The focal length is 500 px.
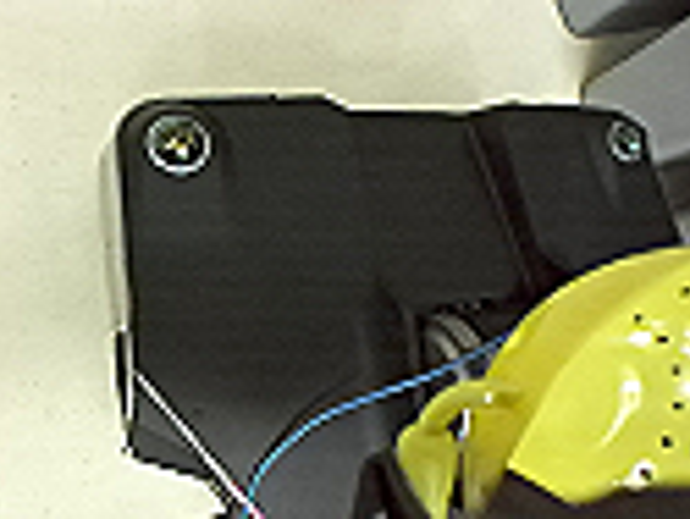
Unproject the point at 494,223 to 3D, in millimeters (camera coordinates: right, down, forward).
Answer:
(172, -42, 576)

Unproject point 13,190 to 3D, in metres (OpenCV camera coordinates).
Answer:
(-0.443, -0.092, 0.671)

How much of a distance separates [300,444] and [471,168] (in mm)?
371

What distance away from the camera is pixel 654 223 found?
619 millimetres

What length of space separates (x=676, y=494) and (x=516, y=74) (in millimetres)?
1003

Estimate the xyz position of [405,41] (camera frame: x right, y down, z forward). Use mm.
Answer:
(110, -396, 907)

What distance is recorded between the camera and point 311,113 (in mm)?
502

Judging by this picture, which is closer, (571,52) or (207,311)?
(207,311)

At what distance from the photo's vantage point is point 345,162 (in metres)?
0.50

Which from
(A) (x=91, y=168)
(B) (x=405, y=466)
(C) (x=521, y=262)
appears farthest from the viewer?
(A) (x=91, y=168)

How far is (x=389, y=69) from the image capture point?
0.89m

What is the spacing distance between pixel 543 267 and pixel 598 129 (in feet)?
0.71

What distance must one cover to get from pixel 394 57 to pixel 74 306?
2.159ft

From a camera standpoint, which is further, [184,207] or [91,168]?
[91,168]

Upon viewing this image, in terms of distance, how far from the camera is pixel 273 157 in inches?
18.81

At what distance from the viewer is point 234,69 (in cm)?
79.4

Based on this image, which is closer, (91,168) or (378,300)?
(378,300)

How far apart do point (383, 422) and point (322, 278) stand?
135mm

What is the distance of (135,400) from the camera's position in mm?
396

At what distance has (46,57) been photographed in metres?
0.71

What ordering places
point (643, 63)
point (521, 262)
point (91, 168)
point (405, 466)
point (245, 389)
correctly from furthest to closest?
1. point (643, 63)
2. point (91, 168)
3. point (521, 262)
4. point (245, 389)
5. point (405, 466)

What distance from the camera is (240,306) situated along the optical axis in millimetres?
432

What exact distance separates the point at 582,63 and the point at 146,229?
0.96 meters
